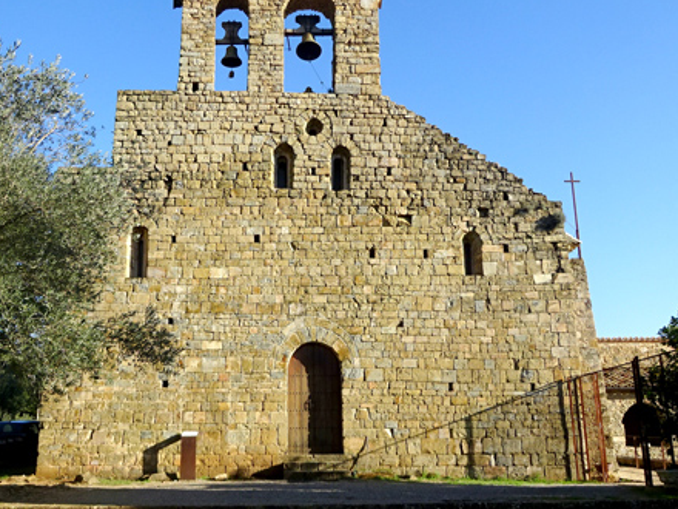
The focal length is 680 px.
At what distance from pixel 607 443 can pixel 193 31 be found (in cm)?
1248

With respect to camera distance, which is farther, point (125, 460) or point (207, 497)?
point (125, 460)

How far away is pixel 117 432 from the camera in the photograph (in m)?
13.0

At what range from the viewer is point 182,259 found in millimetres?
13932

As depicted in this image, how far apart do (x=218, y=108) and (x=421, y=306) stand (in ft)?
19.9

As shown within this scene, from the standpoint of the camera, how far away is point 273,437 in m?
13.1

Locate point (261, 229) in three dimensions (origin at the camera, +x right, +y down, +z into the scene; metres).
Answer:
(-1.63, -0.53, 14.21)

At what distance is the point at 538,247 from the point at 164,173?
316 inches

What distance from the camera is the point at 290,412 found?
1343 centimetres

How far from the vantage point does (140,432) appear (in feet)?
42.6

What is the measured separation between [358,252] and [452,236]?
2011 mm

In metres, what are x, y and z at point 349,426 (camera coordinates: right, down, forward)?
(0.19, 3.35, 13.31)

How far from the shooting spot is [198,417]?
1314 cm

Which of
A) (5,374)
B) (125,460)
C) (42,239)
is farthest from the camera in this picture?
(5,374)

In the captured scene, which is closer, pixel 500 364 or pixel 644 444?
pixel 644 444

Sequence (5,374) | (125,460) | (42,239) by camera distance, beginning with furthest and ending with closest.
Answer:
1. (5,374)
2. (125,460)
3. (42,239)

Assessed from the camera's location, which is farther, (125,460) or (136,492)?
(125,460)

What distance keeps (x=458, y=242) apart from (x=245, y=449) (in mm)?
6015

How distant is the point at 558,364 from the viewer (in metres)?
13.9

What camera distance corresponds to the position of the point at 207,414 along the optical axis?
13155 mm

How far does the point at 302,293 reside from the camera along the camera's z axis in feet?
45.6

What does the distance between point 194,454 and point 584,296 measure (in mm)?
8592

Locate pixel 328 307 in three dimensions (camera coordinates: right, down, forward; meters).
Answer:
(-0.21, 1.08, 13.87)
